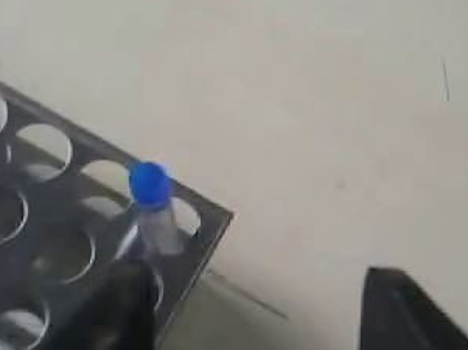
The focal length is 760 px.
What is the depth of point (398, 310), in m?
0.10
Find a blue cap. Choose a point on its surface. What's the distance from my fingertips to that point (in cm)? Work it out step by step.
Where the fingertips would meet: at (258, 321), depth: about 12.0 cm
Blue cap: at (148, 178), depth: about 23.3 cm
Forward = object depth - fingertip depth = 23.3 - 12.0 = 11.3 cm
Right of the fingertips: about -3.4 cm
Down from the fingertips: about -1.4 cm
Total distance = sqrt(forward^2 + right^2 + down^2) = sqrt(11.3^2 + (-3.4)^2 + (-1.4)^2) = 11.9 cm
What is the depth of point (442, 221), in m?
0.39
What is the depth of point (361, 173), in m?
0.39
